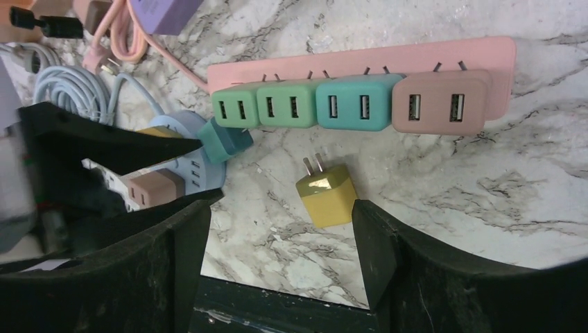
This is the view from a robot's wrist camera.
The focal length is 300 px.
Which side of the image would the pink power strip move toward on its way to the pink-brown plug @ (149, 191), the left or the right? Answer: left
In terms of distance from the camera, is the loose yellow plug @ (327, 195) closer or farther than the pink power strip? Answer: farther
Is the pink-brown plug @ (149, 191) positioned on the right or on the left of the loose yellow plug @ (327, 195), as seen in the image? Answer: left
Suppose the gripper extends 50 mm forward. Do the fingertips end up beyond the point level with the pink-brown plug @ (149, 191)? True or false? Answer: false
If someone slid the pink power strip over to the loose yellow plug @ (327, 195), would it travel up or down in the frame? Answer: down
